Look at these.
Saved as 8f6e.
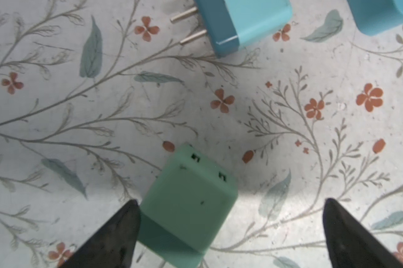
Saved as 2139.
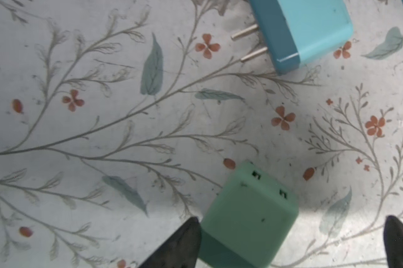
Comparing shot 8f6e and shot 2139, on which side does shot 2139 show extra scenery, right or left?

left

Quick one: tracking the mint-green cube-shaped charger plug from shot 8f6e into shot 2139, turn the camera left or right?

right

